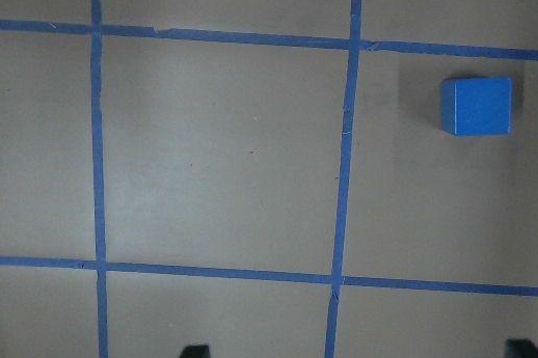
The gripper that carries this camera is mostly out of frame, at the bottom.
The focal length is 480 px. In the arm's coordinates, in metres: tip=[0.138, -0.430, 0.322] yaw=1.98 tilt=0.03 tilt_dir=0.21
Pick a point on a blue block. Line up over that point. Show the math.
Blue block: pixel (475, 104)
Spot straight below the gripper: (335, 196)
Gap right in the image ≈ 0.121 m
Gap up in the image ≈ 0.087 m
Image right, in the arm's axes = (cos(yaw), sin(yaw)) = (cos(1.98), sin(1.98)) = (-0.398, 0.917)
Image up, in the arm's axes = (-sin(yaw), cos(yaw)) = (-0.917, -0.398)
Move = gap right * image right + gap up * image up = 0.121 * (-0.398, 0.917) + 0.087 * (-0.917, -0.398) = (-0.128, 0.076) m
Target = tip + move = (0.138, -0.430) + (-0.128, 0.076) = (0.010, -0.354) m
Distance to move = sqrt((-0.128)^2 + 0.076^2) = 0.149 m
Lined up already (within 0.02 m)? 0.149 >= 0.02, so no
